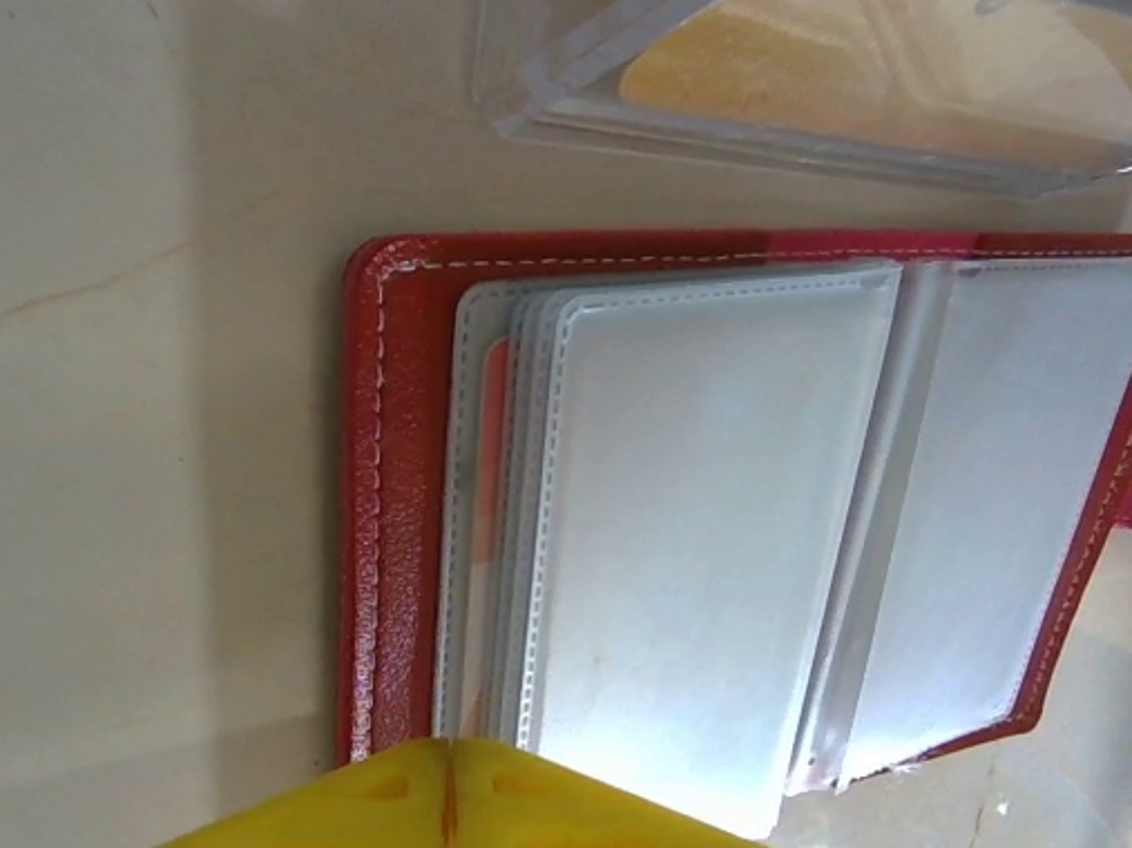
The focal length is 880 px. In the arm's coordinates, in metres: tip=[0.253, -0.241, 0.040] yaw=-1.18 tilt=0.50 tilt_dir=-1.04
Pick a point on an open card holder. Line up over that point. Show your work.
Open card holder: at (385, 480)
Where the gripper would land: (386, 699)
Offset right in the picture ≈ 0.001 m
Offset up in the picture ≈ 0.029 m
Picture right, in the arm's axes = (cos(yaw), sin(yaw)) = (cos(-1.18), sin(-1.18)) = (0.381, -0.925)
Picture up, in the arm's axes = (-sin(yaw), cos(yaw)) = (0.925, 0.381)
Move = offset right × picture right + offset up × picture up = 0.001 × (0.381, -0.925) + 0.029 × (0.925, 0.381) = (0.027, 0.010) m
Target = tip + move = (0.253, -0.241) + (0.027, 0.010) = (0.280, -0.231) m
Length of the move = √(0.027² + 0.010²) = 0.029 m
Lined up already (within 0.02 m)? 0.029 ≥ 0.02, so no
